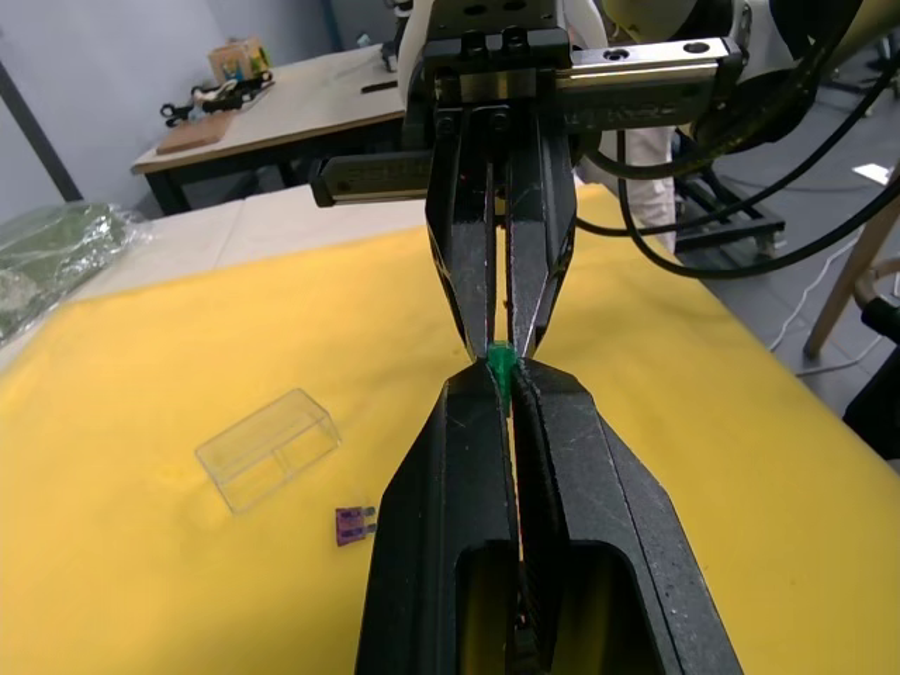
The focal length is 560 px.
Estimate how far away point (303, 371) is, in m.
0.351
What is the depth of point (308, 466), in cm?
28.4
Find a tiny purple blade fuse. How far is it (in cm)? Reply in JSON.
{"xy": [353, 525], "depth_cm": 24.7}
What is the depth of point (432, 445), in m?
0.073
